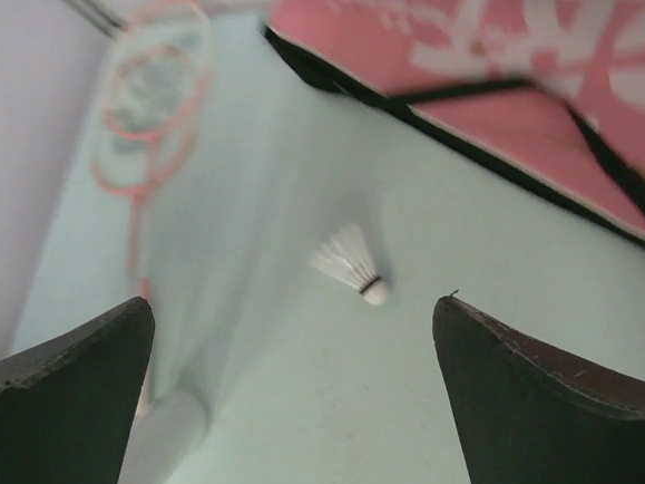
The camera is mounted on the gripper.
Has the single shuttlecock at column 352, row 267 got more than 30 cm of space between it and the camera?
a: Yes
b: No
a
What distance is point column 531, row 360 from the camera at?
a: 13.8 cm
b: 4.5 cm
c: 9.5 cm
d: 6.5 cm
c
Is point column 385, row 233 nearer to the point the photo was taken from than point column 96, row 352?
a: Yes
b: No
b
what depth is the bag at column 597, row 83 at
a: 22.3 cm
b: 45.1 cm
c: 31.7 cm
b
From this vantage point, how far off is point column 103, row 299?
a: 41.8 cm
b: 27.7 cm
c: 95.0 cm
d: 63.0 cm
d
